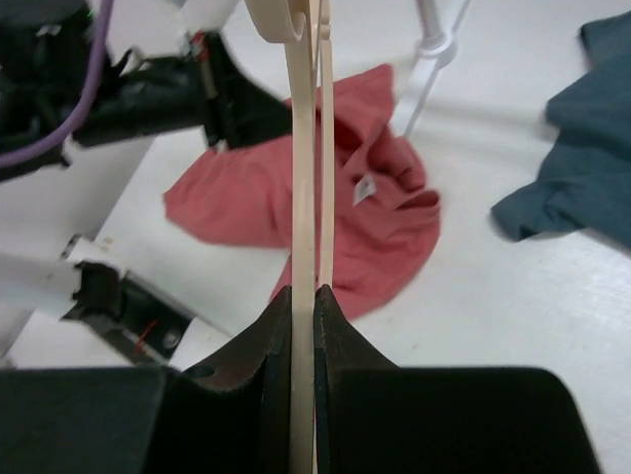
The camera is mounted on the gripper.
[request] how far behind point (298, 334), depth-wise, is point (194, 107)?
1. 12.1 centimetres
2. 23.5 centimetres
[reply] 2
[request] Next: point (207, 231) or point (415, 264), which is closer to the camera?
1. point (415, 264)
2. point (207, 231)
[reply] 1
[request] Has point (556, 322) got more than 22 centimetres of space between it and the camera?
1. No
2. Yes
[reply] 2
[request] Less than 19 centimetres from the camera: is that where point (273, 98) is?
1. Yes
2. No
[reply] 2
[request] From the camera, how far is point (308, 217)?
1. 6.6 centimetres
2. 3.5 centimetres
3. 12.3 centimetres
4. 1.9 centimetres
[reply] 3
